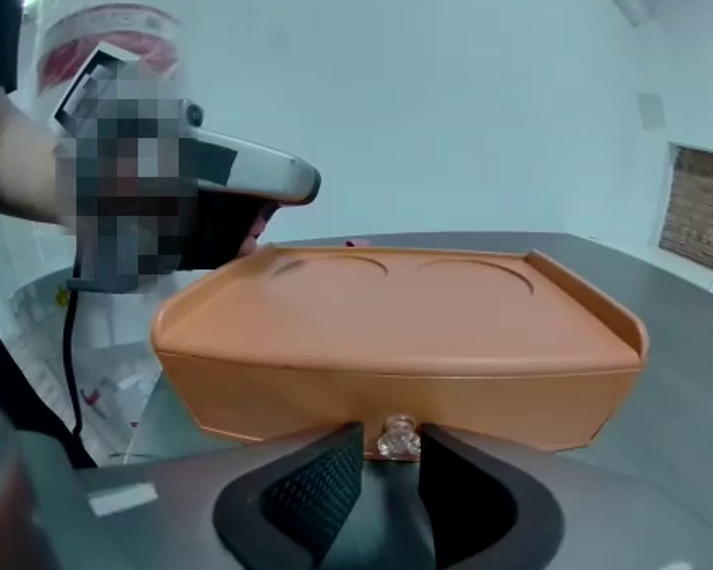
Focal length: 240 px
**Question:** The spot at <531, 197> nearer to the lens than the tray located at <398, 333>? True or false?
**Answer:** false

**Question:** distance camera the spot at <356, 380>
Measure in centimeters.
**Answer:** 9.8 cm

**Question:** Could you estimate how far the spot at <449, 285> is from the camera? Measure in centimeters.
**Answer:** 13.9 cm

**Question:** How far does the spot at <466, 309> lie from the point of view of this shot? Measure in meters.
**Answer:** 0.119 m

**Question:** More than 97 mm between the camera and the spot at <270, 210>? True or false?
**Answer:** true

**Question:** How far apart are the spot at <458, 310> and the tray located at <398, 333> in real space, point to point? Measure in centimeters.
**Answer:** 3.6 cm

